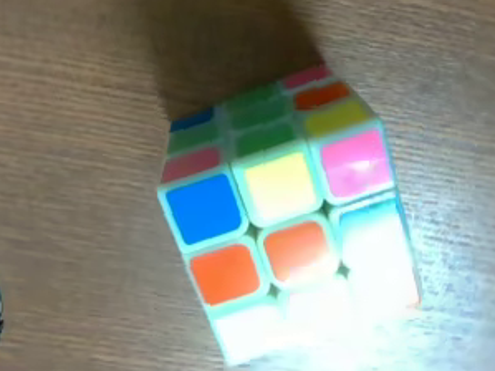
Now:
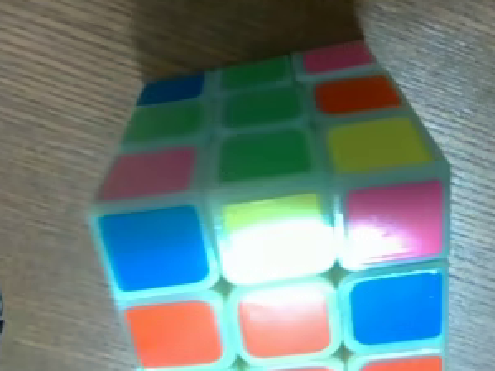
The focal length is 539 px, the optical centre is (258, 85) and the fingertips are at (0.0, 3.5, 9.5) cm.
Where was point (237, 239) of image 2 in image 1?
[256, 193]
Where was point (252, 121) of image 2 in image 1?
[253, 123]
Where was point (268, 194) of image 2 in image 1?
[271, 157]
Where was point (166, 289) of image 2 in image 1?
[215, 238]
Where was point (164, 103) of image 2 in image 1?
[189, 127]
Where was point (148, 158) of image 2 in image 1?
[188, 156]
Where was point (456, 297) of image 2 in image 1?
[441, 256]
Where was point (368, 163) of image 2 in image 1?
[330, 129]
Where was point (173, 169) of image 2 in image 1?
[206, 158]
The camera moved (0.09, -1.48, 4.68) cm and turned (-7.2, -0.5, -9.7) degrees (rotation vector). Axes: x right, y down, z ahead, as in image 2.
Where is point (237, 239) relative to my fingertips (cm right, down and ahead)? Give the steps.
Match in image 1: (256, 193)
Lens distortion: small
Corrected for the turn = (256, 193) rotated by (7.2, 0.5, 9.7) degrees = (248, 123)
Shift in y = 123 - 239 = -116 px
Pixels from centre = 123 - 85 = 38 px
Depth = (focal length * move down - pixels from centre * move ahead) / shift = (539 * (-1.48) - 38 * 4.68) / (-116) = (-797.72 - 177.84) / (-116) = -975.56 / (-116) = 8.4 cm
Right of the camera = (x - centre x) * depth / focal length = (237 - 258) * 8.4 / 539 = -0.3 cm
Down from the camera = (y - centre y) * depth / focal length = (239 - 85) * 8.4 / 539 = 2.4 cm
Offset = (right, down, depth) - fingertips = (-0.3, 2.4, 8.4) - (0.0, 3.5, 9.5) = (-0.3, -1.1, -1.1) cm
Is that point where the fingertips would close? maybe
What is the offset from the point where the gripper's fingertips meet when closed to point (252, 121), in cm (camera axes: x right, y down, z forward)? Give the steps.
Match in image 1: (253, 123)
Lens distortion: small
Corrected for the turn = (253, 123) rotated by (7.2, 0.5, 9.7) degrees = (257, 55)
Shift in y = 55 - 121 = -66 px
Pixels from centre = 55 - 85 = -30 px
Depth = (focal length * move down - pixels from centre * move ahead) / shift = (539 * (-1.48) - (-30) * 4.68) / (-66) = (-797.72 - (-140.4)) / (-66) = -657.32 / (-66) = 10.0 cm
Right of the camera = (x - centre x) * depth / focal length = (252 - 258) * 10.0 / 539 = -0.1 cm
Down from the camera = (y - centre y) * depth / focal length = (121 - 85) * 10.0 / 539 = 0.7 cm
Offset = (right, down, depth) - fingertips = (-0.1, 0.7, 10.0) - (0.0, 3.5, 9.5) = (-0.1, -2.8, 0.5) cm
Is that point where the fingertips would close? no
